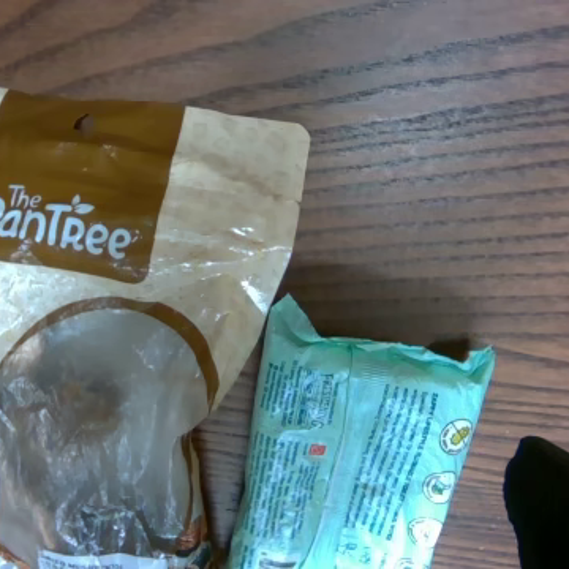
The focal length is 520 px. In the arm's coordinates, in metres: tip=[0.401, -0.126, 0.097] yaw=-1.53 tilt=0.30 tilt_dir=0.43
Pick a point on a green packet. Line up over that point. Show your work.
Green packet: at (367, 405)
Going straight down, the gripper lands at: (260, 341)
Gap right in the picture ~ 0.036 m
Gap up in the picture ~ -0.017 m
Picture right, in the arm's axes = (cos(yaw), sin(yaw)) = (cos(-1.53), sin(-1.53)) = (0.041, -0.999)
Picture up, in the arm's axes = (-sin(yaw), cos(yaw)) = (0.999, 0.041)
Move = gap right * picture right + gap up * picture up = 0.036 * (0.041, -0.999) + (-0.017) * (0.999, 0.041) = (-0.016, -0.037) m
Target = tip + move = (0.401, -0.126) + (-0.016, -0.037) = (0.385, -0.163) m
Distance to move = sqrt((-0.016)**2 + (-0.037)**2) = 0.040 m
Lined up before the move (within 0.02 m)? 0.040 >= 0.02, so no
